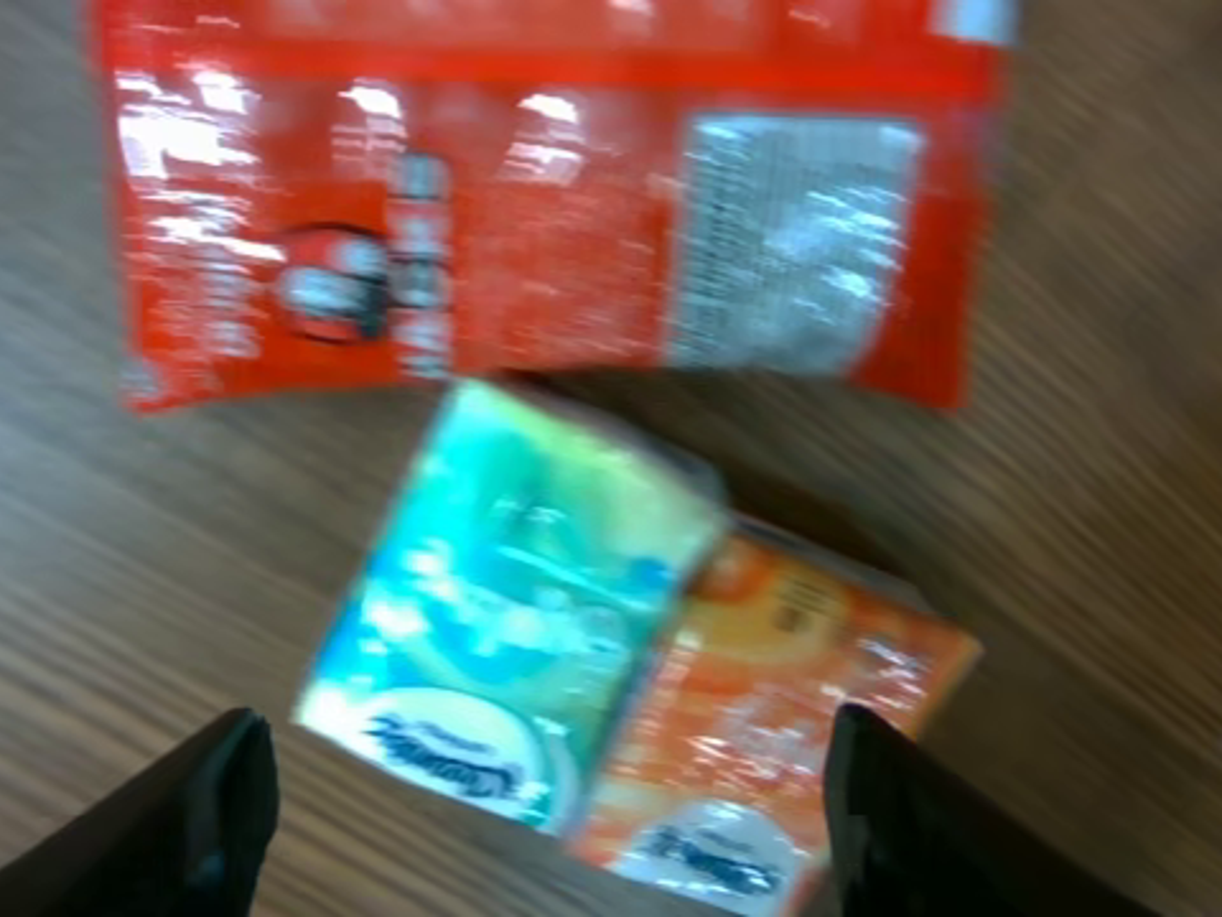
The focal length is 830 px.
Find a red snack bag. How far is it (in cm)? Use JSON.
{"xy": [456, 187], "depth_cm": 11.1}
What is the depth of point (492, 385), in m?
0.131
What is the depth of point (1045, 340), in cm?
15.9
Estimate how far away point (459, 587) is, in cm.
13.7
